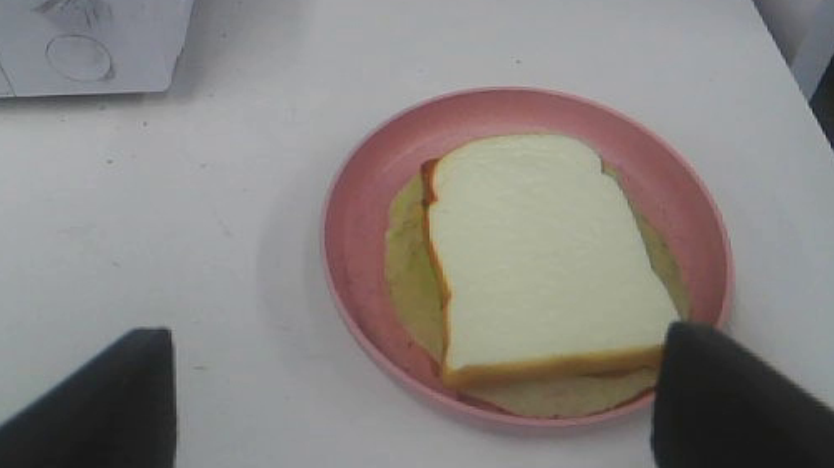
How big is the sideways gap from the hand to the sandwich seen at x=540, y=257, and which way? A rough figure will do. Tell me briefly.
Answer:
From here, 6 centimetres to the right.
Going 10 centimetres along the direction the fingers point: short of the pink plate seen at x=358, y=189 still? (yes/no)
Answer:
Yes.
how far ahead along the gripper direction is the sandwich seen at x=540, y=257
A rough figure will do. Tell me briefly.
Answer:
The sandwich seen at x=540, y=257: 25 centimetres.
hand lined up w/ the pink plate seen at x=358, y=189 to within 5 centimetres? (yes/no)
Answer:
No.
